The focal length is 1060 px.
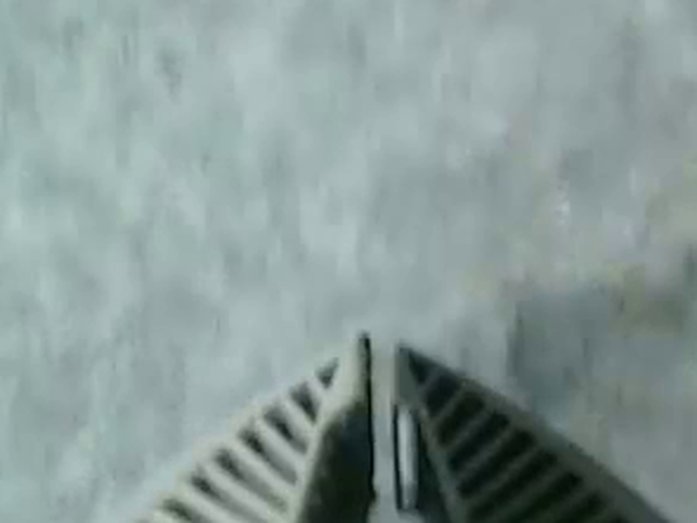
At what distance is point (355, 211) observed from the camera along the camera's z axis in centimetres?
18.6

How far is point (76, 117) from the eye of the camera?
0.194 m

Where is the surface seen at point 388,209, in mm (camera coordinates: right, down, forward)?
(7, -9, 186)

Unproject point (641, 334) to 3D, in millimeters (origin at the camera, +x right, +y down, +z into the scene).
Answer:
(50, 13, 178)

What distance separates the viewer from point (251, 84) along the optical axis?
19.5cm

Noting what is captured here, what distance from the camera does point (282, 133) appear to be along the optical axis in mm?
192

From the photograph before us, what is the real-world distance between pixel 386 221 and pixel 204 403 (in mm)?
43

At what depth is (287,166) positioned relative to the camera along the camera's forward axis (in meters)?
0.190

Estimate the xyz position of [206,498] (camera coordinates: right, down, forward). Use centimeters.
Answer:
(-1.3, 2.2, 10.2)

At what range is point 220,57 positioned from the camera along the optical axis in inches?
7.74

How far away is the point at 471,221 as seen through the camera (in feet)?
0.607

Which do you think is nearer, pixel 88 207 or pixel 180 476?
pixel 180 476

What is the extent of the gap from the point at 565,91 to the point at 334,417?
10.2cm

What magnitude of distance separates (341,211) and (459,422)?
74 millimetres

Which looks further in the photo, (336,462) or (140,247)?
(140,247)

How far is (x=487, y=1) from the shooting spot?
19.8 cm

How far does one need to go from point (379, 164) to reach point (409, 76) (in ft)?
0.060

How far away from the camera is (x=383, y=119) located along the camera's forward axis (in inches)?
7.55

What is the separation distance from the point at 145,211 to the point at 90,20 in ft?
0.128

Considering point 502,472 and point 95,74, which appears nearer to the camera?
point 502,472

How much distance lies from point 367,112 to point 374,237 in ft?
0.078
